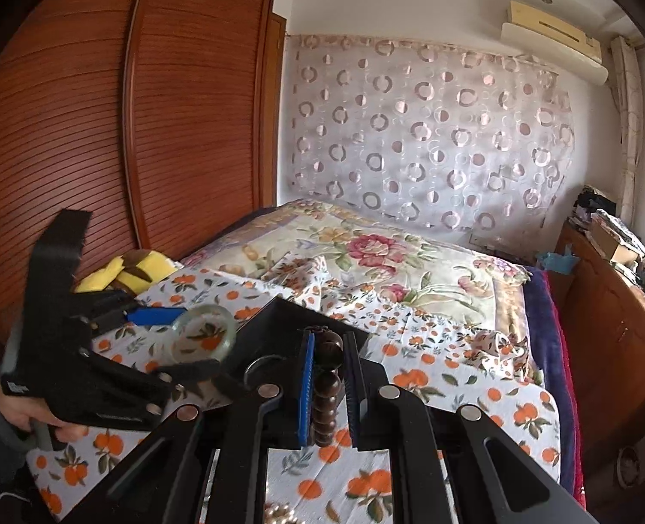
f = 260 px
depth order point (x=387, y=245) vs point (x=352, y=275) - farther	point (x=387, y=245)
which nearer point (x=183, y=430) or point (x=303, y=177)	point (x=183, y=430)
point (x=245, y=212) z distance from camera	1.350 metres
